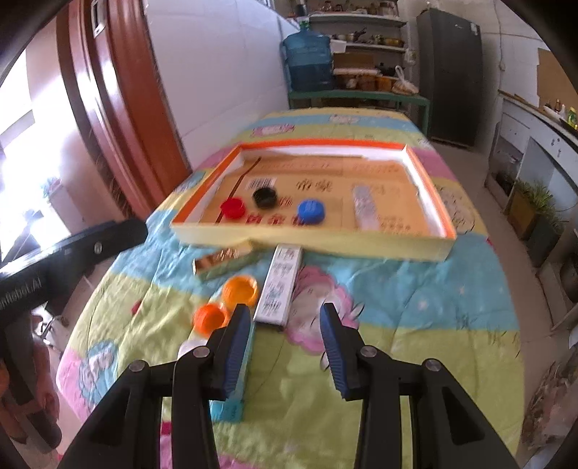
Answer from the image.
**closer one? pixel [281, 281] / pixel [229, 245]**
pixel [281, 281]

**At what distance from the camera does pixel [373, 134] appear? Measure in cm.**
43.0

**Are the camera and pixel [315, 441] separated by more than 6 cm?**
yes

